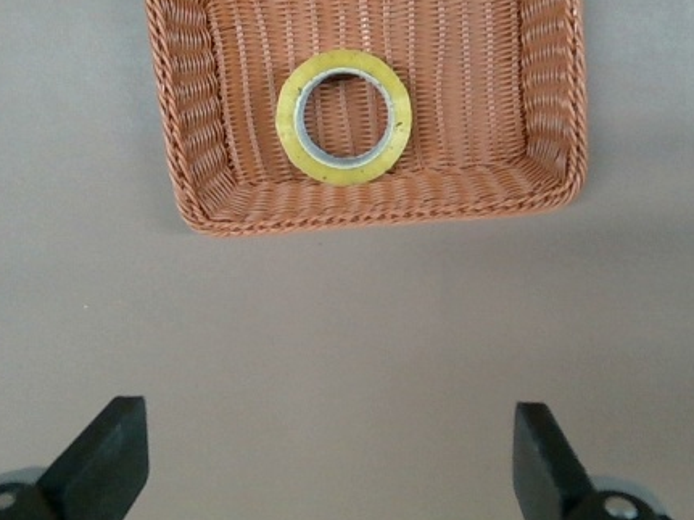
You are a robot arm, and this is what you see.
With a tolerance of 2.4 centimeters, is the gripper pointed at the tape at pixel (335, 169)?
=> No
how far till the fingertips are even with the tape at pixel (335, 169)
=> About 36.9 centimeters, forward only.
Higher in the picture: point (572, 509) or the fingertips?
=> In the picture, the fingertips appear higher than point (572, 509).
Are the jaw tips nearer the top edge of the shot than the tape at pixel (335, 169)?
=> No.
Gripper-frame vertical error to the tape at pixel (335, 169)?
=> It's 5.6 centimeters up.
